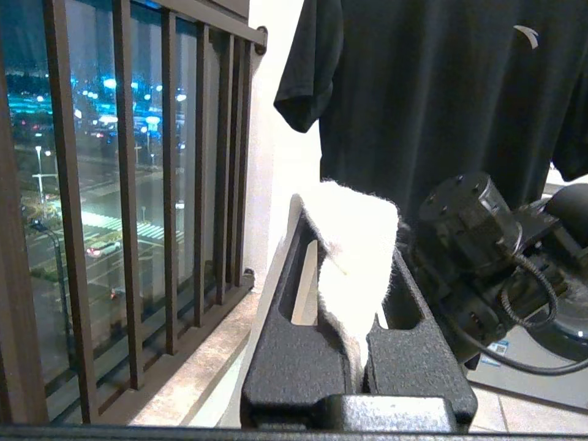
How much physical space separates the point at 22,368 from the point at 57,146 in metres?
0.314

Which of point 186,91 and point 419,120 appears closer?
point 419,120

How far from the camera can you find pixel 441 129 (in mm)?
588

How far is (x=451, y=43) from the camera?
546 millimetres

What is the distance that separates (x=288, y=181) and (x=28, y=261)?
0.790 meters

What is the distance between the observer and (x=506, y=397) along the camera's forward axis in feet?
4.436

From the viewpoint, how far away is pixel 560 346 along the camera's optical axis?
47.84 inches

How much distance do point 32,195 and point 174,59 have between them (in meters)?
0.367

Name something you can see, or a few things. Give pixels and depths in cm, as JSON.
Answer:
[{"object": "black T-shirt", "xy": [448, 92], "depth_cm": 56.7}, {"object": "washing machine", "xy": [567, 387], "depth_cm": 127.3}]

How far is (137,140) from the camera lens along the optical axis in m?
0.731

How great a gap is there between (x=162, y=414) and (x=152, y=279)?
28.4 cm

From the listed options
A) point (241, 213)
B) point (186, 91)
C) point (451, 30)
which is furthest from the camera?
point (241, 213)

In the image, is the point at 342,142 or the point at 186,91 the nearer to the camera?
the point at 342,142

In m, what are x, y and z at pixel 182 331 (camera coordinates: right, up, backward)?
(-0.286, -0.284, -1.023)

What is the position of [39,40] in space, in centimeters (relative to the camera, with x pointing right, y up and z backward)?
(-33.2, 23.5, -52.5)

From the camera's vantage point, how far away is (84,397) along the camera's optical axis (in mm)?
670

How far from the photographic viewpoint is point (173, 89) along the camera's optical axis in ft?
2.566

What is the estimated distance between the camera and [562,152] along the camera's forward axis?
0.595 m
